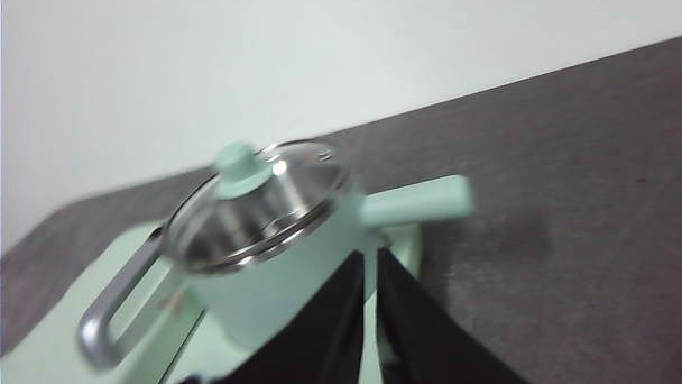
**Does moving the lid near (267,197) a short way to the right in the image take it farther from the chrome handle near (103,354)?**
Yes

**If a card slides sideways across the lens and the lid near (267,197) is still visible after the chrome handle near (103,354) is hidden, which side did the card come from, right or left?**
Left

